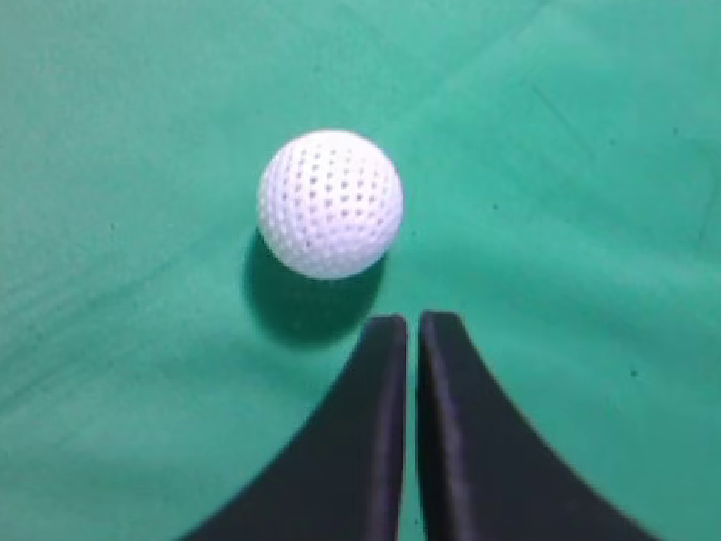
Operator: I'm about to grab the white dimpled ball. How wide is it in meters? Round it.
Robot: 0.04 m
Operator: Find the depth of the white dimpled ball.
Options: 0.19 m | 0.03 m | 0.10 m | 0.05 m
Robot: 0.19 m
